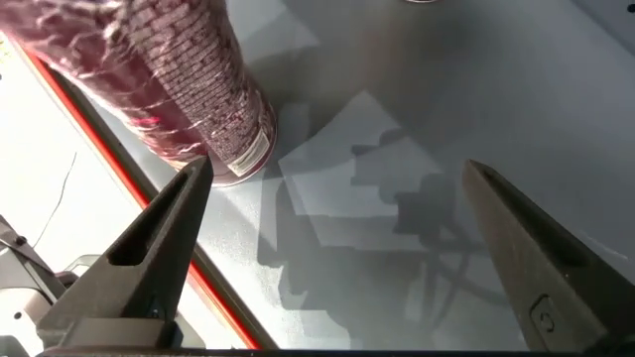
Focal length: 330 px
For this image, determine the depth of the point at column 69, row 91. [mm]
Answer: Around 211 millimeters.
Where along the depth axis is the point at column 408, row 105, counting from the camera, in mm?
Answer: Around 223 millimeters.
depth check: the point at column 91, row 287 beyond the point at column 514, row 145? Reply YES or NO.
Answer: NO.
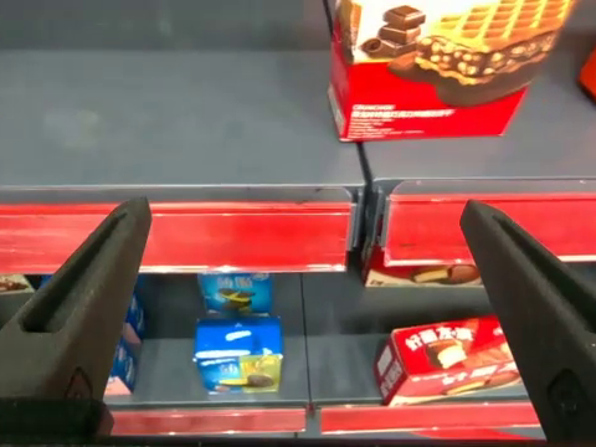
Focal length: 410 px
For this image, determine the depth of the point at column 410, row 173. [mm]
Answer: Around 228 millimeters.
Where along the depth axis is the point at column 415, row 199, counting from the camera, in mm?
Answer: Around 218 millimeters.
depth check: the point at column 503, row 424 beyond the point at column 428, row 114? Reply YES or NO.
Answer: YES.
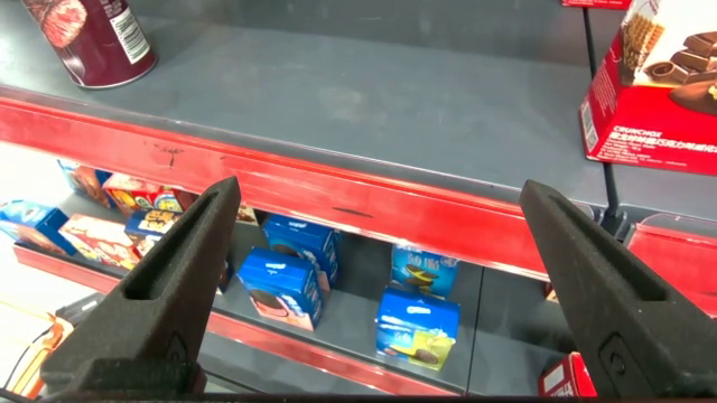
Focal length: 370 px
For this image, determine the depth of the point at column 673, row 345. [mm]
Answer: Around 66 millimeters.
Where along the depth axis is the point at column 158, row 273, counting from the camera, in mm?
Answer: Around 83 millimeters.
depth check: the point at column 707, row 178 beyond the point at column 385, row 294? Reply YES or NO.
Answer: NO.
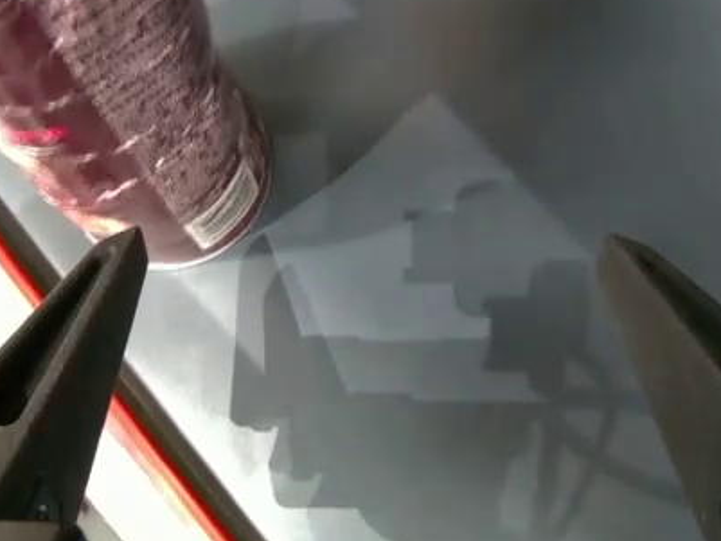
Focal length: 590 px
For this image, determine the depth of the point at column 329, row 254. [mm]
Answer: Around 210 millimeters.
Where along the depth axis is the point at column 207, row 408, counting from the camera, in mm?
Answer: Around 196 millimeters.
